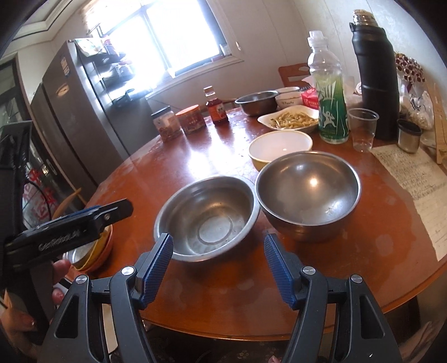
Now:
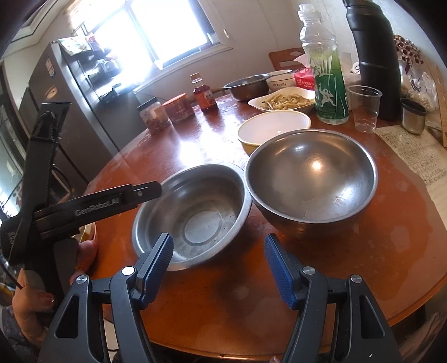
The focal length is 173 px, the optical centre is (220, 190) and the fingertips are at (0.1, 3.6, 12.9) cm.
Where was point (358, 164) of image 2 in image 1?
[347, 182]
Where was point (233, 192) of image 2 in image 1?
[243, 201]
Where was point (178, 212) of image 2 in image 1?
[194, 215]
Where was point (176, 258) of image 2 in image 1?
[191, 255]
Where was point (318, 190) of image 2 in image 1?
[314, 202]
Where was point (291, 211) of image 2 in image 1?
[291, 217]
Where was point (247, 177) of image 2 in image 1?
[257, 189]
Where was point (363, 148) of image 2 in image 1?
[352, 168]
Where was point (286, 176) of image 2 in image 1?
[289, 190]
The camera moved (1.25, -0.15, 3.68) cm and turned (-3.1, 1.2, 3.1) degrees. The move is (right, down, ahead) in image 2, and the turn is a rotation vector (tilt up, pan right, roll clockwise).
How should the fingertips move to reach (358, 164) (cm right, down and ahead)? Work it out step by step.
Match in image 1: (347, 182)
Lens distortion: too large to triangulate
Estimated depth ≈ 11.8 cm
Right of the camera ≈ 12.4 cm
Down from the camera ≈ -2.4 cm
Offset = (right, down, depth) - fingertips = (12.4, -2.4, 11.8) - (0.1, 3.6, 12.9) = (12.3, -6.0, -1.1) cm
Between the fingers? no
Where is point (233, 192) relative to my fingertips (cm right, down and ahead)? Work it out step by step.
Match in image 1: (243, 201)
Lens distortion: small
With the camera's turn undone = (243, 201) rotated by (3.1, -1.2, -3.1) degrees = (240, 190)
Disparity in x = 240 - 233 = 7 px, too small to triangulate
Estimated depth ≈ 20.0 cm
Right of the camera = (x - centre x) · depth / focal length = (233 - 220) · 20.0 / 173 = 1.5 cm
Down from the camera = (y - centre y) · depth / focal length = (192 - 190) · 20.0 / 173 = 0.2 cm
Offset = (right, down, depth) - fingertips = (1.5, 0.2, 20.0) - (0.1, 3.6, 12.9) = (1.4, -3.4, 7.1) cm
Between the fingers? no
